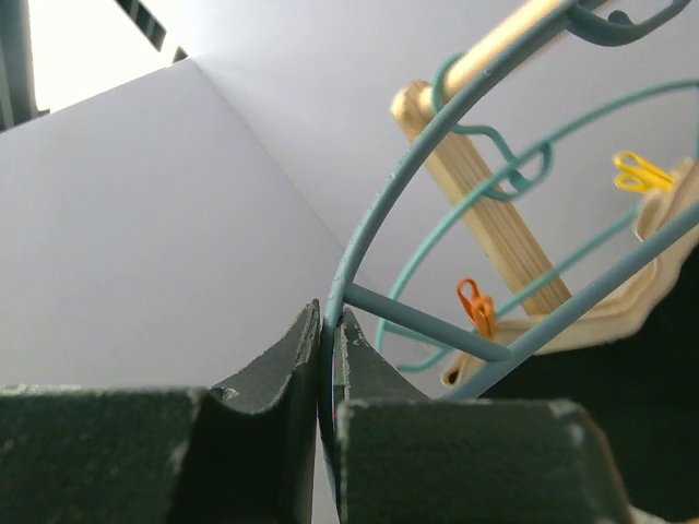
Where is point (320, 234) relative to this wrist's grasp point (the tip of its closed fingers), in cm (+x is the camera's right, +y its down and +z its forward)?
(-4.3, -7.2, 60.8)

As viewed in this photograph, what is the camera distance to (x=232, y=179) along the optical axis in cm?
69.2

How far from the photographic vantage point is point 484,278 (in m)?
0.613

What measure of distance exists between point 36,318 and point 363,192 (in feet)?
1.525

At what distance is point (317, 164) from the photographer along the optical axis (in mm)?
696

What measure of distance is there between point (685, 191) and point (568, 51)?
0.571ft

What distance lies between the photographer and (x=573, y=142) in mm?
429

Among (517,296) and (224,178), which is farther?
(224,178)

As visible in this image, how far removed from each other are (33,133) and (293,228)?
38.2cm

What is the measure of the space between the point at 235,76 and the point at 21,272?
42.4cm

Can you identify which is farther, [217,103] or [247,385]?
[217,103]

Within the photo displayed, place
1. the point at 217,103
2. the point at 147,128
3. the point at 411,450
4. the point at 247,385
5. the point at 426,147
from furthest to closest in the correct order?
the point at 217,103 > the point at 147,128 > the point at 426,147 > the point at 247,385 > the point at 411,450

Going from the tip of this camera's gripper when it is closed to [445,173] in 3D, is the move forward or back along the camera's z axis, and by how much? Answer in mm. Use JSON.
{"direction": "forward", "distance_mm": 186}

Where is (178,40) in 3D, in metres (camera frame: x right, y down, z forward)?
(-0.296, -0.391, 0.739)

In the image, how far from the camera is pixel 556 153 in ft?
1.472

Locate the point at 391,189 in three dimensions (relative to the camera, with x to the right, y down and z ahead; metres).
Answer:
(0.013, -0.023, 0.131)

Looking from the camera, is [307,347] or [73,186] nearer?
[307,347]

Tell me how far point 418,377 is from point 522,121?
0.497 m

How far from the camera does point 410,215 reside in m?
0.632

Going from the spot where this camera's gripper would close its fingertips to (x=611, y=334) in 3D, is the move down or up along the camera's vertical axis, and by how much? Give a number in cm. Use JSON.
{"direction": "down", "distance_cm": 3.3}

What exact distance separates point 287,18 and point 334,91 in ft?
0.367

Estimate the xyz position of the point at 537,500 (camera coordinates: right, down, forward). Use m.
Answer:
(0.013, 0.017, 0.030)

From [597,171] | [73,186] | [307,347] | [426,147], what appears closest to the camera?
[307,347]

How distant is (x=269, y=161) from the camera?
73.8 centimetres

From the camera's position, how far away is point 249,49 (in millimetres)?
644

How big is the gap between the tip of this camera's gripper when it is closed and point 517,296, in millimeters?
242

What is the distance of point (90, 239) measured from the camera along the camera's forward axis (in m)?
0.562
